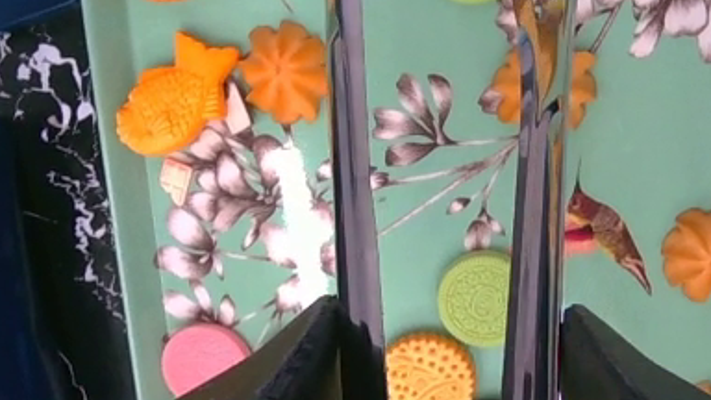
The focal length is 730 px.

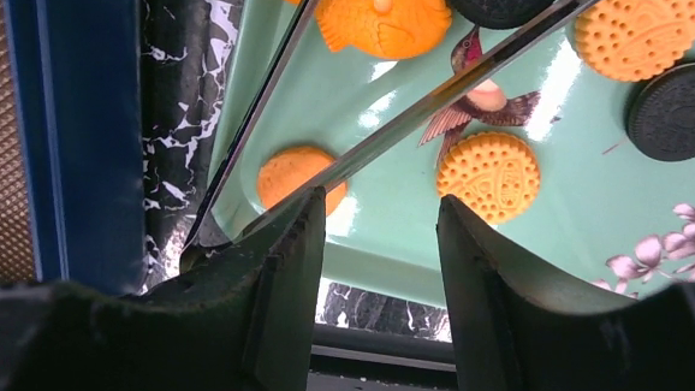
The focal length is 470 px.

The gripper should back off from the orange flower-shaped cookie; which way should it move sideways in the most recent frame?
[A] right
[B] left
[B]
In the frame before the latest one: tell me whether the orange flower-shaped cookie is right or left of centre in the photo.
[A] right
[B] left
[A]
